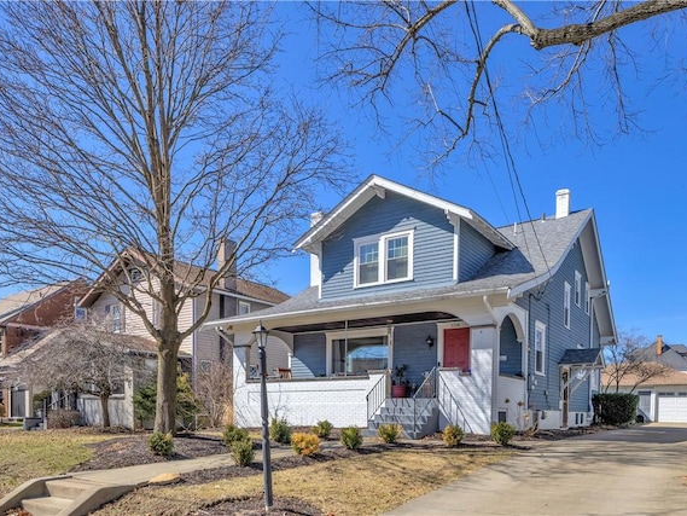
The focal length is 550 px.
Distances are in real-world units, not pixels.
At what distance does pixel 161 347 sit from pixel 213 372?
294 inches

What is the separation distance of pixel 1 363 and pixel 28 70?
23.1 metres

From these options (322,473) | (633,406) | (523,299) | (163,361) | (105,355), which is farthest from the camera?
(633,406)

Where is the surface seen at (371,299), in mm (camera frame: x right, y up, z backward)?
(795, -1170, -15697)

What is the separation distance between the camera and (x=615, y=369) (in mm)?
39150

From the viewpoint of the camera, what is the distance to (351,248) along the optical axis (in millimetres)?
17311

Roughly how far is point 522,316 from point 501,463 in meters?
5.89

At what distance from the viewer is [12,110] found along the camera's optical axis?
10784 millimetres

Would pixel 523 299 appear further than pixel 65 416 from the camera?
No

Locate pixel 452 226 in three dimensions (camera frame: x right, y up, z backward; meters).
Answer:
(3.01, 0.87, -15.19)

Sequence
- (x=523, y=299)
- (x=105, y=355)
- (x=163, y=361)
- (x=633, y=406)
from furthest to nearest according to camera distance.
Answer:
(x=633, y=406)
(x=105, y=355)
(x=523, y=299)
(x=163, y=361)

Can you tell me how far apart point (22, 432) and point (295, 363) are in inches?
348

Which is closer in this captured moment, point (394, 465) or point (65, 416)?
point (394, 465)

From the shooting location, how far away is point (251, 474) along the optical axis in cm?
854

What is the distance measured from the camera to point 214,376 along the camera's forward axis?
1898 cm

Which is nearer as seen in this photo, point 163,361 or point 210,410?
point 163,361

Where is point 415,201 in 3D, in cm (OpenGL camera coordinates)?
(210, 164, -1595)

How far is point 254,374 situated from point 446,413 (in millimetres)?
7468

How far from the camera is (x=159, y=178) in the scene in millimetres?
12120

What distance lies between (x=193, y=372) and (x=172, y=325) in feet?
43.5

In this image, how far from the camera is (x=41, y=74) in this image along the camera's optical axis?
435 inches

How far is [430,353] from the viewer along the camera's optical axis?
1586 centimetres

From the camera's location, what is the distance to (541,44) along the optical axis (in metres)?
7.12
